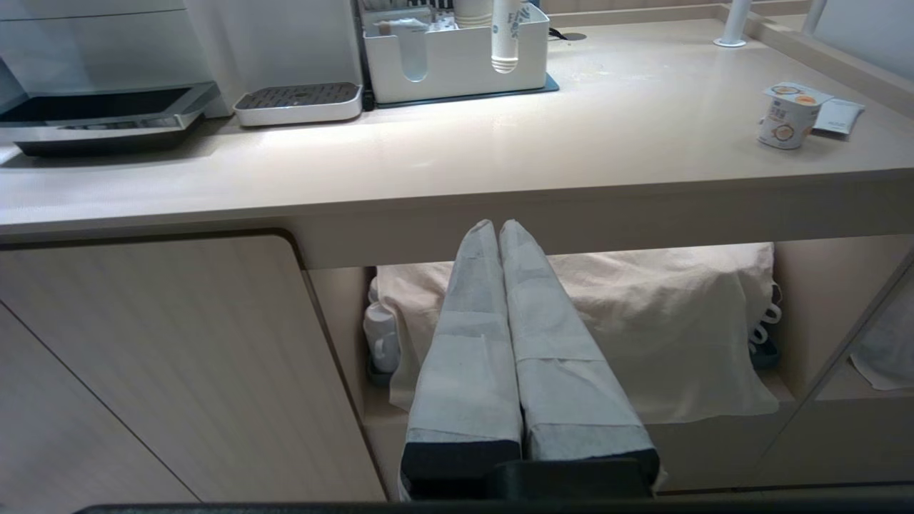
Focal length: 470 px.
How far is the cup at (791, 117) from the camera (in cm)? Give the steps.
Real size ≈ 7.7 cm
Endpoints: (781, 149), (802, 85)
Size in the image = sqrt((802 - 781)^2 + (149 - 85)^2) = 67 px
Depth = focal length * real size / size in the image = 470 * 7.7 / 67 = 54.0 cm
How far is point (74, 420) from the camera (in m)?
0.831
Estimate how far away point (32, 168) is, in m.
0.654
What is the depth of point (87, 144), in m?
0.658
